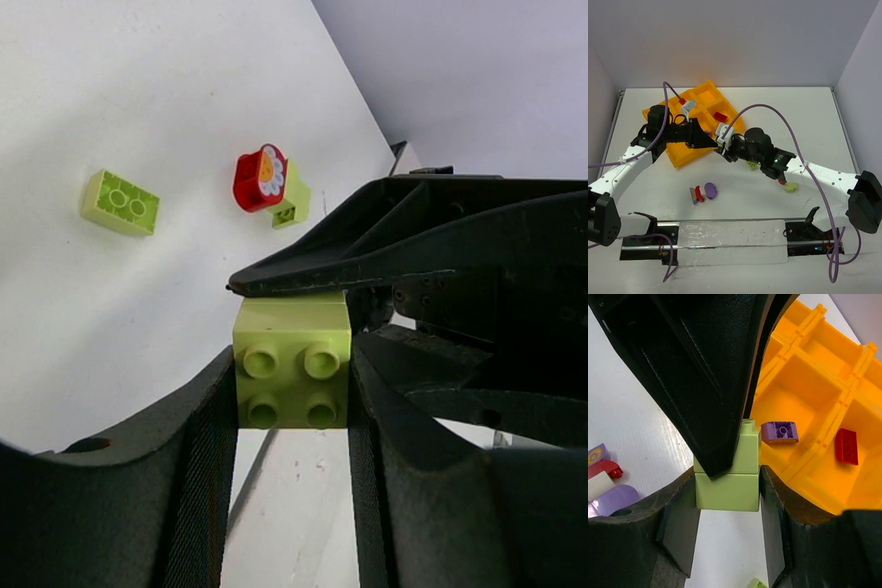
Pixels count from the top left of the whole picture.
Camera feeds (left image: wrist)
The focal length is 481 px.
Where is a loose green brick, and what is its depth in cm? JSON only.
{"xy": [120, 202], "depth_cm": 34.0}
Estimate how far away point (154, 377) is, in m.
0.36
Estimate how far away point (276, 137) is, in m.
0.53
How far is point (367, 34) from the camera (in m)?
0.68
